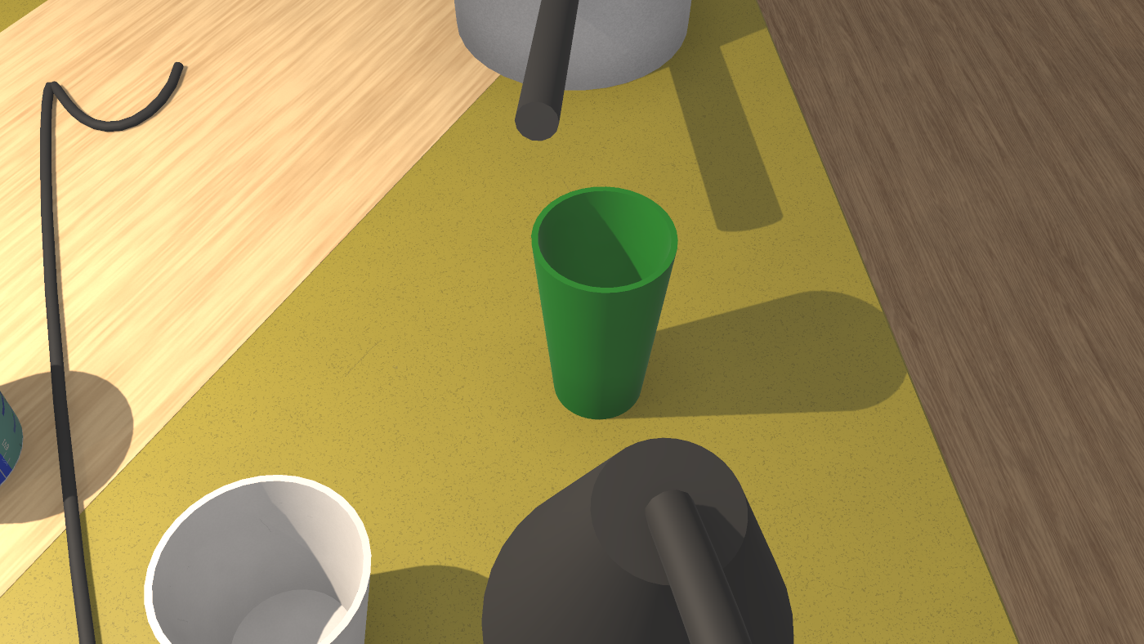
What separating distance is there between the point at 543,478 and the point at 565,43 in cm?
23.2

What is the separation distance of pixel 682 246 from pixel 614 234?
12.1 centimetres

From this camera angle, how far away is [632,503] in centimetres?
28.3

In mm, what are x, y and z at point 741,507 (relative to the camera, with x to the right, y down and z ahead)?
(43, 47, 284)

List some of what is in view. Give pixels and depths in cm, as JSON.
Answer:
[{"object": "cup", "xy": [596, 319], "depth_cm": 50.1}]

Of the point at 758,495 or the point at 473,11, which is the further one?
the point at 473,11

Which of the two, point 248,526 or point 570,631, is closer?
point 570,631

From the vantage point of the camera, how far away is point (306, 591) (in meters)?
0.510

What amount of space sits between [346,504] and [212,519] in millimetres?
58

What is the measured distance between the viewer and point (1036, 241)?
1.942 meters

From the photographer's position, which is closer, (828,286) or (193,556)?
(193,556)

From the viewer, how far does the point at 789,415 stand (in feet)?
1.900

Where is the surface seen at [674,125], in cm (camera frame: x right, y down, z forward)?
(6.6, -12.7, 72.3)

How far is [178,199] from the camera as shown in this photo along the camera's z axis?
67.5 centimetres

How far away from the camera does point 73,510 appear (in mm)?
532

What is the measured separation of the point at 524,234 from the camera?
0.660 metres

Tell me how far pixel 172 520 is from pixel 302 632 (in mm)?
93

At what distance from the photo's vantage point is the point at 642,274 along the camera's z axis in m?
0.549
